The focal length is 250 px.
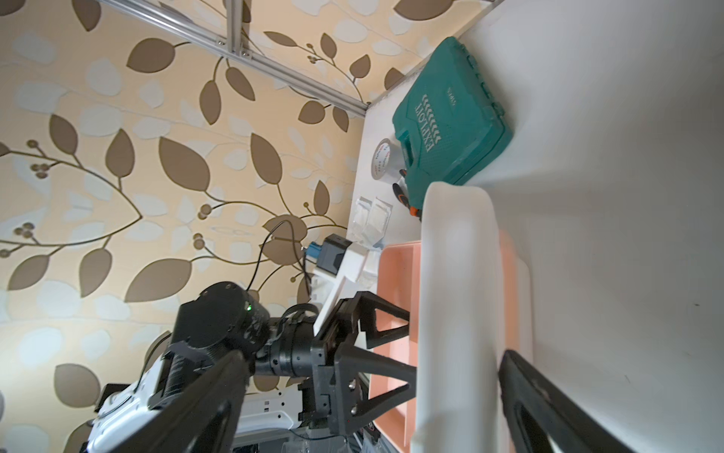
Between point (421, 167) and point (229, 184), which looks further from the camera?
point (229, 184)

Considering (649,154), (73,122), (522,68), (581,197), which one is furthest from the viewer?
(73,122)

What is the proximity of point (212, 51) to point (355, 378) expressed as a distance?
88.8 cm

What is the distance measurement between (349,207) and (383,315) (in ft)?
2.028

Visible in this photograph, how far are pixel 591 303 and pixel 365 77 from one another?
72.6cm

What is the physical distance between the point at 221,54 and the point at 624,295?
3.223ft

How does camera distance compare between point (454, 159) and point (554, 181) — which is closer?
point (554, 181)

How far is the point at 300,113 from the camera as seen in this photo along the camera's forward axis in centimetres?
84.6

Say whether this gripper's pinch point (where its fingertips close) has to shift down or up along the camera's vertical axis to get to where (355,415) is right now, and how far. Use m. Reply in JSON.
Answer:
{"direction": "down", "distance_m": 0.110}

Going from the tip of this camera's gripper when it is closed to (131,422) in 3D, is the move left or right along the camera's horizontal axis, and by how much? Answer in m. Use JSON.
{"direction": "left", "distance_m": 0.269}

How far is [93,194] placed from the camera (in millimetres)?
623

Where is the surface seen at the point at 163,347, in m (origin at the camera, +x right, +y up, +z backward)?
(-0.560, -0.318, -0.693)

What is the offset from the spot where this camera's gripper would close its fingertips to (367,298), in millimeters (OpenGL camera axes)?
(0, -40, -230)

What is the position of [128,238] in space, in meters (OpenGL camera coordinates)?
(-0.618, -0.039, -0.655)

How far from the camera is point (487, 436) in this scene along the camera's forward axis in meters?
0.083

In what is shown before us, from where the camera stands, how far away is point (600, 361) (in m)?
0.242

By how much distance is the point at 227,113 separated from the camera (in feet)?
2.458

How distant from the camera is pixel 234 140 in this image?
0.759 m

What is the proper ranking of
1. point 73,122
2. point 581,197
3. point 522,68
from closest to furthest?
point 581,197 → point 522,68 → point 73,122

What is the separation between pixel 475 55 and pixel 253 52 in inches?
25.39

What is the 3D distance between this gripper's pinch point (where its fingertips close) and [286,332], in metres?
0.205

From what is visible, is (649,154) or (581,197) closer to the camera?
(649,154)

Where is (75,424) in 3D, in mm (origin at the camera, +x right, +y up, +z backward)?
(-711, -458, -618)

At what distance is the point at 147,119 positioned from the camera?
2.184 ft

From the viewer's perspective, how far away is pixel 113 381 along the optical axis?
0.645m

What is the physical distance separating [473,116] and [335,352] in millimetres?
335

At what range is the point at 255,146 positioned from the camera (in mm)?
785
